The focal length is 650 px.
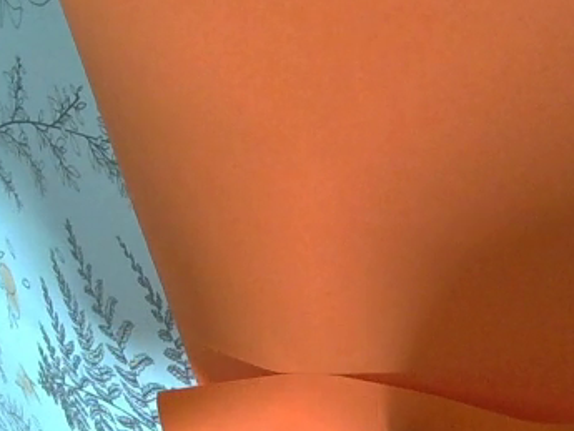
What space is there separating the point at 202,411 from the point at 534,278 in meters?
0.08

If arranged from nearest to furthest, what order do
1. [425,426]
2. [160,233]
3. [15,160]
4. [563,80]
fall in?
[563,80]
[425,426]
[160,233]
[15,160]

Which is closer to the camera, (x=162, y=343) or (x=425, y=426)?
(x=425, y=426)

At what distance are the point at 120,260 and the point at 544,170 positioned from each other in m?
0.11

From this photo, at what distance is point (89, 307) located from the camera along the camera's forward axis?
0.17 m

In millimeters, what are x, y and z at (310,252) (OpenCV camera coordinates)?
(4, 5, 94)

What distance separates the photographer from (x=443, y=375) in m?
0.08

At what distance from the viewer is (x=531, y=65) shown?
60 millimetres

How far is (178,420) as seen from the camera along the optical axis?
0.13m

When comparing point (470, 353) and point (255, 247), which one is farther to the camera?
point (255, 247)

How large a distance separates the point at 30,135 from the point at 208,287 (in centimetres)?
8.1

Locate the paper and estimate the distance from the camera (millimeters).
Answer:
[346,120], 81 millimeters

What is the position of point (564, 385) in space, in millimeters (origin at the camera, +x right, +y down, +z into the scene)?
(29, 18, 65)

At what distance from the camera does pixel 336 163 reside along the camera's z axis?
8.4cm

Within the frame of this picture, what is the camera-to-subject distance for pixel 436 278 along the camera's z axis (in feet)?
0.25

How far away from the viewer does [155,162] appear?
0.405 ft

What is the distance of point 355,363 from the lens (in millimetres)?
92

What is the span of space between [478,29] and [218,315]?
7.4cm
